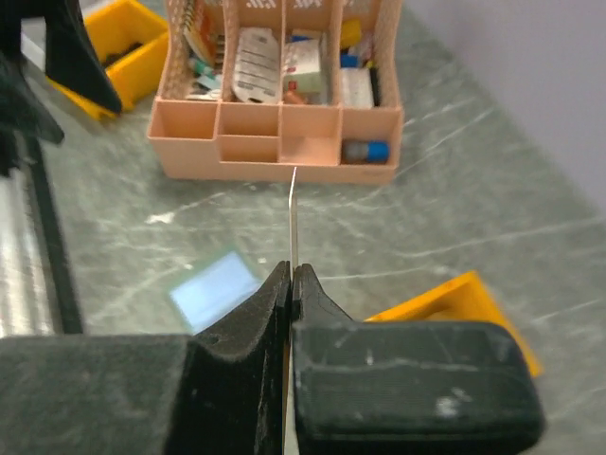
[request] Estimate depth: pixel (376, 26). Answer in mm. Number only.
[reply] 629
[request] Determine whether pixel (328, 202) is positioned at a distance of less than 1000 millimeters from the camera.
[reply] yes
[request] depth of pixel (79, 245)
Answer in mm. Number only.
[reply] 480
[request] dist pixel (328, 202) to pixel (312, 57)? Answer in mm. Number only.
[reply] 230
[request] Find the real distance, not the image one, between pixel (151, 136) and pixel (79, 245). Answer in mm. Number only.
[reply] 173
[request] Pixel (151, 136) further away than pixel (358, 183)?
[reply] no
